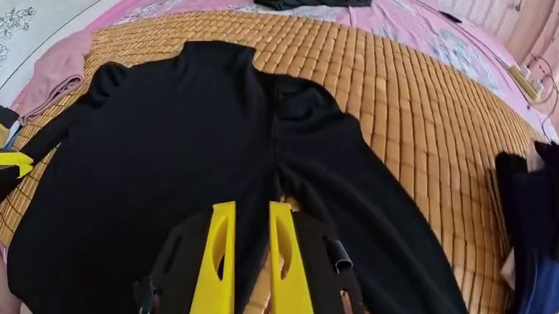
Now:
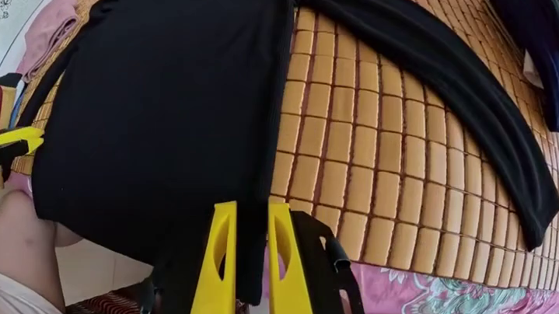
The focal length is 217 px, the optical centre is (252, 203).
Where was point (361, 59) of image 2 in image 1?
hidden
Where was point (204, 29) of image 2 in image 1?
[184, 201]
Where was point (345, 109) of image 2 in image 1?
out of view
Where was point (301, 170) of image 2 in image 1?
out of view
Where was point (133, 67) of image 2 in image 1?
[110, 214]
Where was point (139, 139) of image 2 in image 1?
[108, 306]
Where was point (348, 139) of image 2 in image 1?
out of view
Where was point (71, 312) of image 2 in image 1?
out of view
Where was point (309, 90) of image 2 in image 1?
out of view
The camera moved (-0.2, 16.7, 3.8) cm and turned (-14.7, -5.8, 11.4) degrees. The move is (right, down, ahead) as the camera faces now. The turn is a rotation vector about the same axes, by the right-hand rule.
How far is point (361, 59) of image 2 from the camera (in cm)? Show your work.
In image 1: hidden, so can't triangulate
Depth ≈ 18.5 cm
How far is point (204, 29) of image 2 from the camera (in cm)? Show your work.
In image 1: (184, 201)
Lens distortion: too large to triangulate
Depth ≈ 22.3 cm
